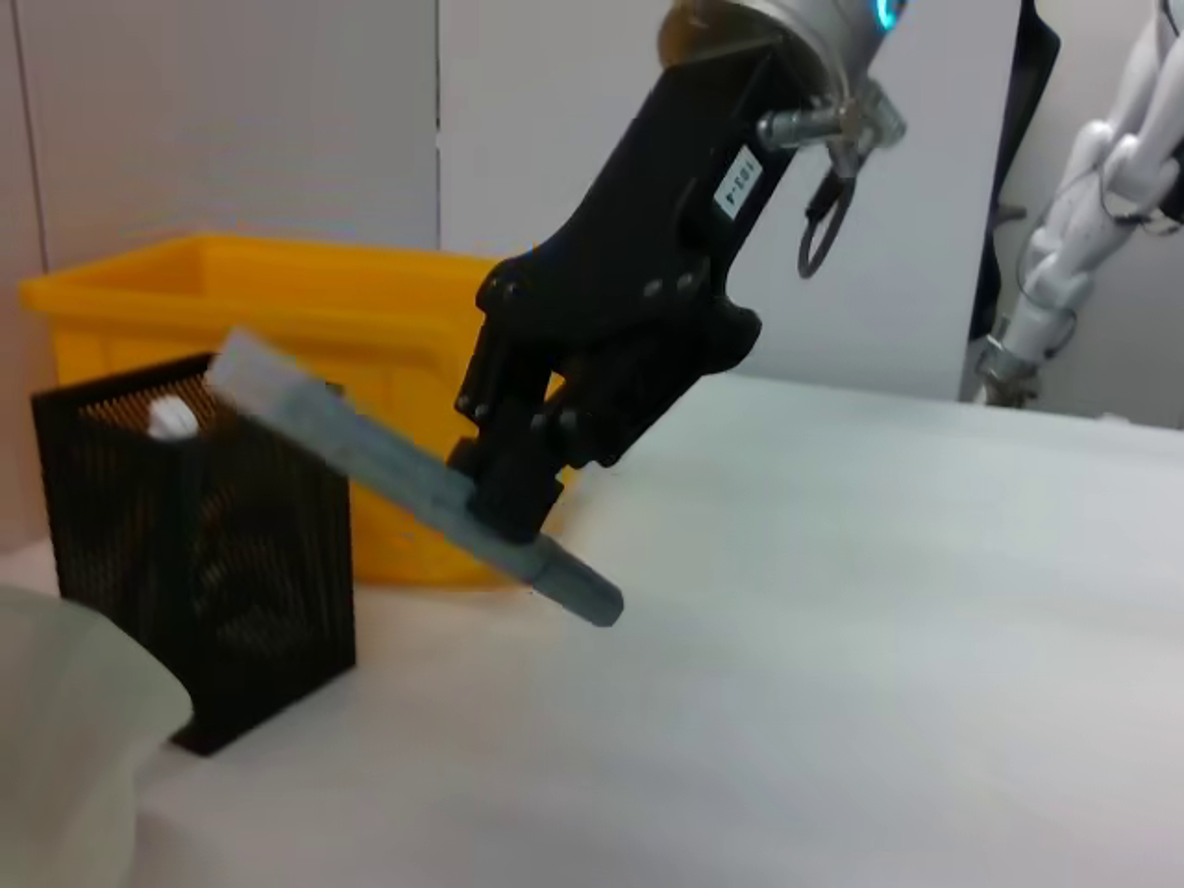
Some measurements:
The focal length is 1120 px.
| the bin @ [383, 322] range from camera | 17 inches. |
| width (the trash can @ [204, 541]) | 4 inches. |
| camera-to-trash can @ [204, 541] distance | 14 inches. |
